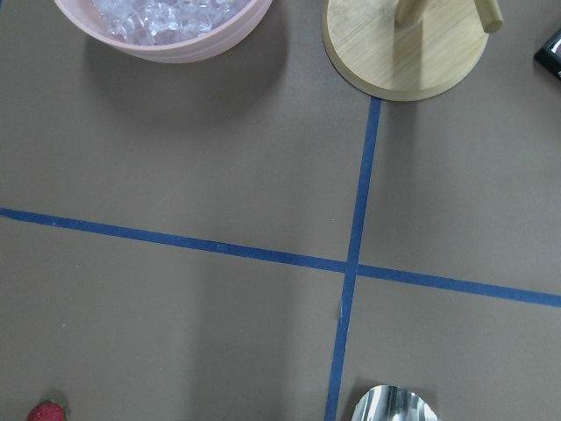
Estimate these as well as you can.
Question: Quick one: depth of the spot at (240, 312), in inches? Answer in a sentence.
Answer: Along the camera's viewing axis, the spot at (240, 312) is 14.8 in out.

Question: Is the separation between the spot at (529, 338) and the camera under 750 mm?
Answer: yes

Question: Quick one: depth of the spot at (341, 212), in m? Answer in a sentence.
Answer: The estimated depth of the spot at (341, 212) from the camera is 0.376 m.

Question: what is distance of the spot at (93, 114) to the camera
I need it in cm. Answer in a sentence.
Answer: The range from the camera to the spot at (93, 114) is 40.5 cm.

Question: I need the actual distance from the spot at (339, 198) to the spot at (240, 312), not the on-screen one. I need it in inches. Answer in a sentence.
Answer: The direct distance between the spot at (339, 198) and the spot at (240, 312) works out to 5.5 in.

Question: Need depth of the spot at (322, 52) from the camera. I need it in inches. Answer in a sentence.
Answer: The spot at (322, 52) lies at roughly 15.4 in from the camera.

